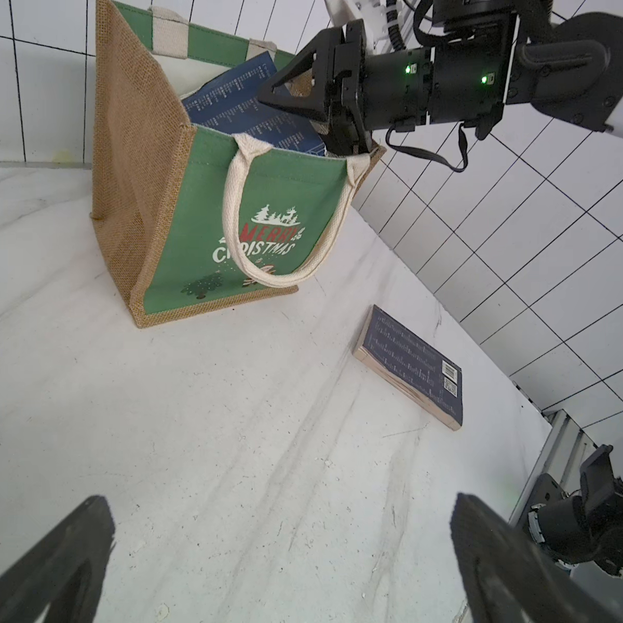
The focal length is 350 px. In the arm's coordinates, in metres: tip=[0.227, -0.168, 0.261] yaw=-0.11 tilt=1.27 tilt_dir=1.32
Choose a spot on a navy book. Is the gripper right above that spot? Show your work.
Navy book: at (233, 103)
Spot straight below the gripper: (138, 616)
Error right in the picture ≈ -0.032 m, ignoring height (the point only appears right of the landing spot because of the viewpoint)
Error up in the picture ≈ 0.392 m
Picture right, in the arm's axes = (cos(yaw), sin(yaw)) = (cos(-0.11), sin(-0.11)) = (0.994, -0.110)
Picture up, in the arm's axes = (-sin(yaw), cos(yaw)) = (0.110, 0.994)
Move = error right * picture right + error up * picture up = -0.032 * (0.994, -0.110) + 0.392 * (0.110, 0.994) = (0.011, 0.393) m
New position = tip + move = (0.227, -0.168) + (0.011, 0.393) = (0.238, 0.225) m
Distance to move = sqrt(0.011^2 + 0.393^2) = 0.393 m
Lined up (within 0.02 m)? 0.393 >= 0.02, so no
